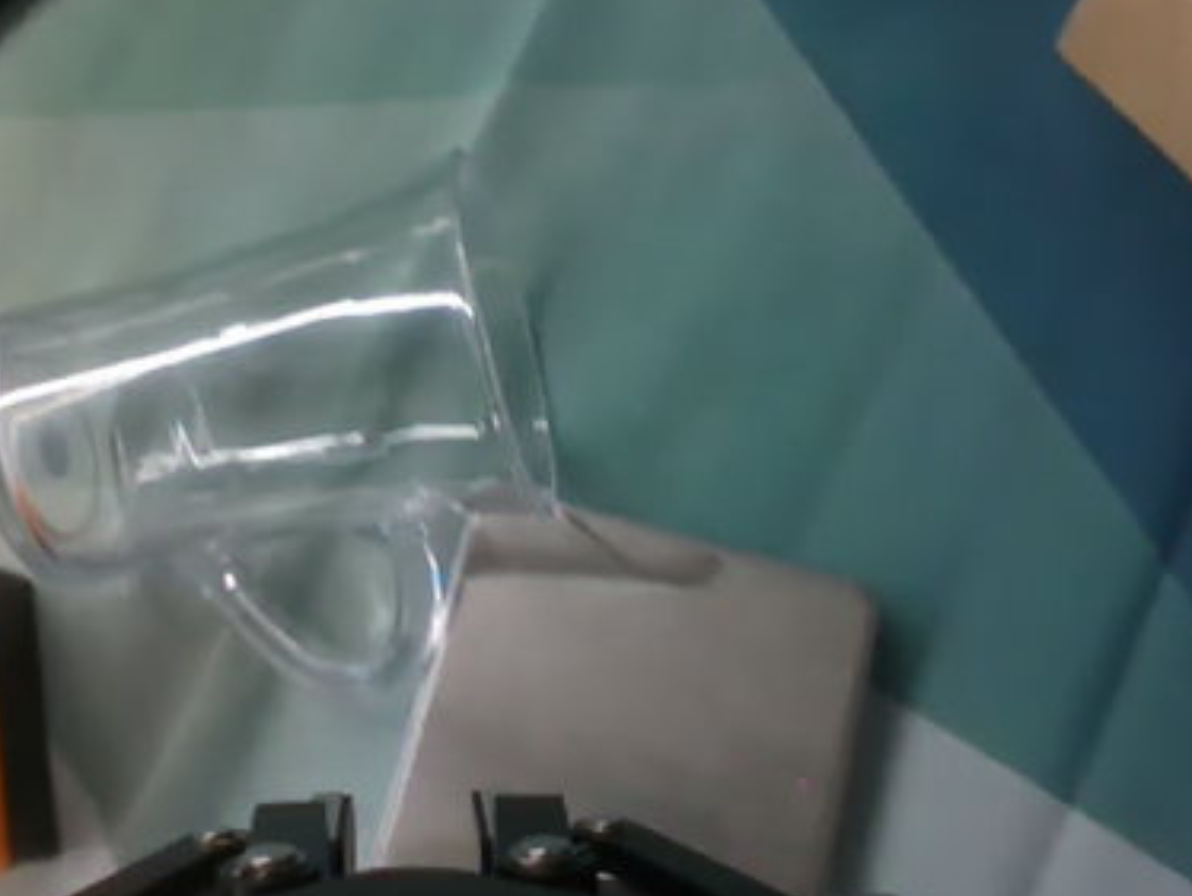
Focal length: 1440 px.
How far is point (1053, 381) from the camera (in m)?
0.371
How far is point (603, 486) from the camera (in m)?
0.384
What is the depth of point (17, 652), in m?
0.384
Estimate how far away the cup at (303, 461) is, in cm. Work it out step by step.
Physical size ≈ 14.3 cm
Opposite edges: (24, 560), (541, 377)
Size in pixels = sqrt((541 - 24)^2 + (560 - 377)^2) = 548 px
Depth = focal length * physical size / size in pixels = 1440 * 14.3 / 548 = 37.6 cm
